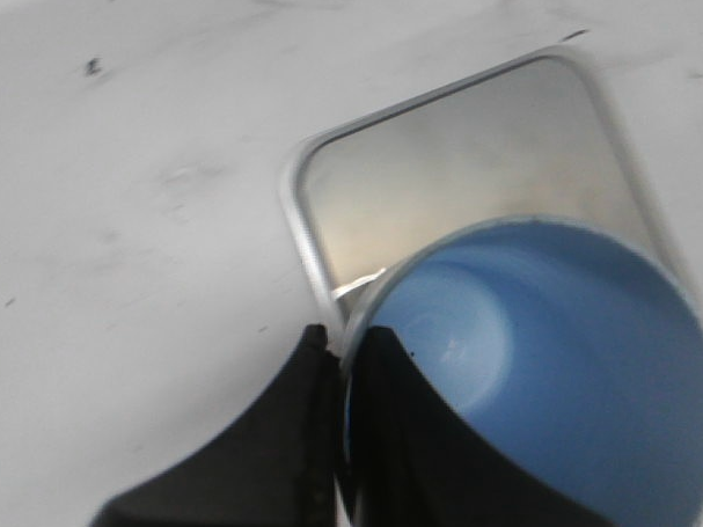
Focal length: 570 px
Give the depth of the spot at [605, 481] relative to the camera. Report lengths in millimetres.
About 154 mm

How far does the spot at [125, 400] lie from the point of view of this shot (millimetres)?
About 253 mm

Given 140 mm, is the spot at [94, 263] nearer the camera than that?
No

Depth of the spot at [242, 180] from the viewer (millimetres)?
About 269 mm

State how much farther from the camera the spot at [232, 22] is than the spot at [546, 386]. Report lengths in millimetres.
About 101 mm

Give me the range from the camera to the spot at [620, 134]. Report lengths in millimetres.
About 289 mm

